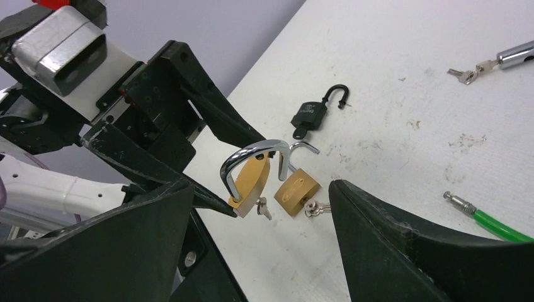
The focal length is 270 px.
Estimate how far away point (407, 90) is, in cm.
42.3
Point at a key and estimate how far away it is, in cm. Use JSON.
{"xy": [468, 75], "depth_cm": 37.0}
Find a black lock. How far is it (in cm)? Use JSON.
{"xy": [306, 119], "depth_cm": 48.9}
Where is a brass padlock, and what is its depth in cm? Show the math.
Pixel: (299, 188)
Edges: (282, 207), (310, 176)
Size in pixels = sqrt((310 - 282)^2 + (207 - 176)^2) = 42 px
Actual size ≈ 6.6 cm
Distance from the camera = focal length * actual size / size in pixels = 270 * 6.6 / 42 = 42.4 cm
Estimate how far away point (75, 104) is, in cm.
18.8
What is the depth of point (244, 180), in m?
0.226
